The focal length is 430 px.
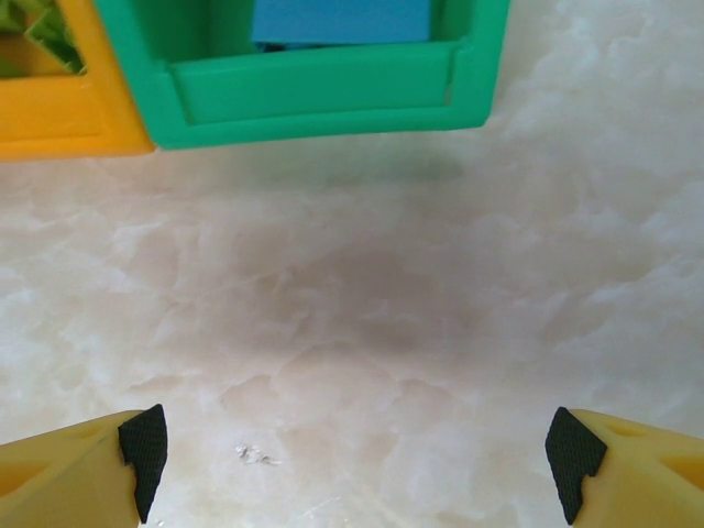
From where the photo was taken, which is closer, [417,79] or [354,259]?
[417,79]

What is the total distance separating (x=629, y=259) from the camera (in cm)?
16.8

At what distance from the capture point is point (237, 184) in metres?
0.184

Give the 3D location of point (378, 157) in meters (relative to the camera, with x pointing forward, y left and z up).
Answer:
(0.181, -0.011, 0.046)

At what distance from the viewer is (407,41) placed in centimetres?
14.9

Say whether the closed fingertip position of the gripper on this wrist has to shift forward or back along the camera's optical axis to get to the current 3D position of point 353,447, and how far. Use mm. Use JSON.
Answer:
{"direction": "forward", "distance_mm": 72}

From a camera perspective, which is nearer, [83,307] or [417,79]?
[417,79]

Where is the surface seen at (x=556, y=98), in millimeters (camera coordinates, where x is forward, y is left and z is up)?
(180, -85, 71)

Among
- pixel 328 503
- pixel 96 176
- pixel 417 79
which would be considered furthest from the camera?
pixel 96 176

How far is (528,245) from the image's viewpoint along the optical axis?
0.172 metres

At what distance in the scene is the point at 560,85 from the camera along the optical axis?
7.09 inches

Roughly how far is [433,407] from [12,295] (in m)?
0.183

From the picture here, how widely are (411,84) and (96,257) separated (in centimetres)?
14.7

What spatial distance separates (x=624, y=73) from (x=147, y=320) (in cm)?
22.4

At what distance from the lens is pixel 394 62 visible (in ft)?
0.455

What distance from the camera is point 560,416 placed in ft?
0.292

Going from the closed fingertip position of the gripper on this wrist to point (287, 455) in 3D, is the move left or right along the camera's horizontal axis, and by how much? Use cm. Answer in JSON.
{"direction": "left", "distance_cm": 2.6}

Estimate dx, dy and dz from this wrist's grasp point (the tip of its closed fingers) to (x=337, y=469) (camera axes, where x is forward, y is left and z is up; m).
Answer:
(0.072, 0.006, -0.041)

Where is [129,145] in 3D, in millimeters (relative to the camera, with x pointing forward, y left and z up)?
(156, 81, 45)

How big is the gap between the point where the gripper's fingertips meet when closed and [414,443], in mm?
81

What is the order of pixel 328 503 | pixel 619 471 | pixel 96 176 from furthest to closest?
1. pixel 96 176
2. pixel 328 503
3. pixel 619 471

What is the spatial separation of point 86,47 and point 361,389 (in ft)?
0.489

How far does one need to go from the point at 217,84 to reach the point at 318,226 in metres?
0.065

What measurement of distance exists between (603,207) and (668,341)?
2.23 inches

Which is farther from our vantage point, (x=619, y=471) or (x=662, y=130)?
(x=662, y=130)

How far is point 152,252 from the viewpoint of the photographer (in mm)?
182

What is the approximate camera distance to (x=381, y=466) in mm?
164
